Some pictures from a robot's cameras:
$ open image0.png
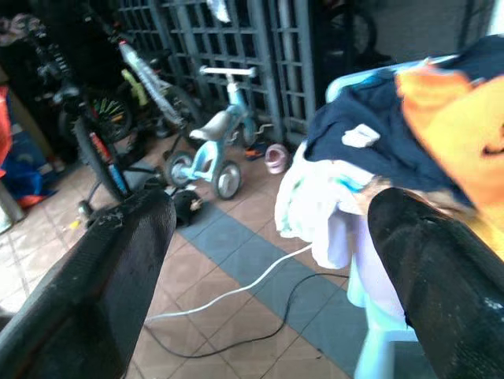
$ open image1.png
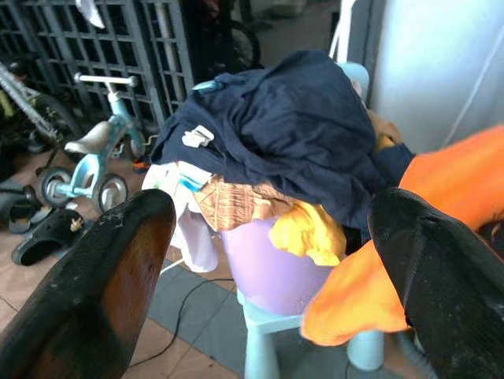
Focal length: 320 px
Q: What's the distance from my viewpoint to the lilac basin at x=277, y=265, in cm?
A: The depth is 50 cm.
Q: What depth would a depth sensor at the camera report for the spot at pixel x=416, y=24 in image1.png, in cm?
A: Depth: 85 cm.
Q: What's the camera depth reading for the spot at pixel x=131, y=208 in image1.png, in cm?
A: Looks like 8 cm.
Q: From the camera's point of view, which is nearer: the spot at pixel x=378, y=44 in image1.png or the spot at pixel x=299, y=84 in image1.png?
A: The spot at pixel x=299, y=84 in image1.png is closest.
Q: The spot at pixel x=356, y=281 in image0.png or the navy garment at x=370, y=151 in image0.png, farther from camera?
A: the spot at pixel x=356, y=281 in image0.png
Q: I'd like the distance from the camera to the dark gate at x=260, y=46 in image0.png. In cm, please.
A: About 131 cm.
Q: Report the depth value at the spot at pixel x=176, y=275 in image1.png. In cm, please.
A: Somewhere near 103 cm.
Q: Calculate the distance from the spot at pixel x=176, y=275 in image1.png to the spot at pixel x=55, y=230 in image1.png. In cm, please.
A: That's roughly 47 cm.
